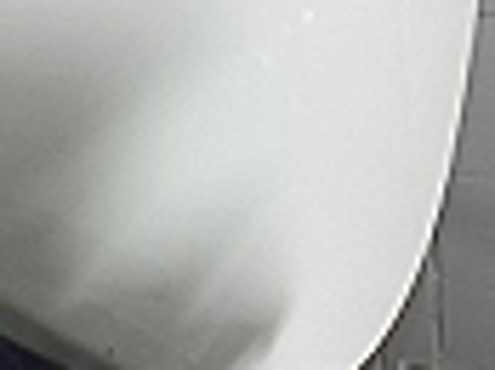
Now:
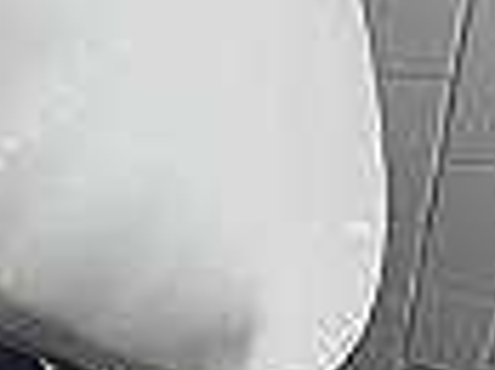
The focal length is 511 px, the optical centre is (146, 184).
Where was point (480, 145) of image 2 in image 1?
out of view
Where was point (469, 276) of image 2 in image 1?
out of view
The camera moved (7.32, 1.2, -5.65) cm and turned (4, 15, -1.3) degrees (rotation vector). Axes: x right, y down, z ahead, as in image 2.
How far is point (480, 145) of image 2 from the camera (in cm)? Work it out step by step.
In image 1: out of view, so can't triangulate
Estimated depth ~ 43.5 cm
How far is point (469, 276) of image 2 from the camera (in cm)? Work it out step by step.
In image 1: out of view, so can't triangulate
Estimated depth ~ 50.8 cm
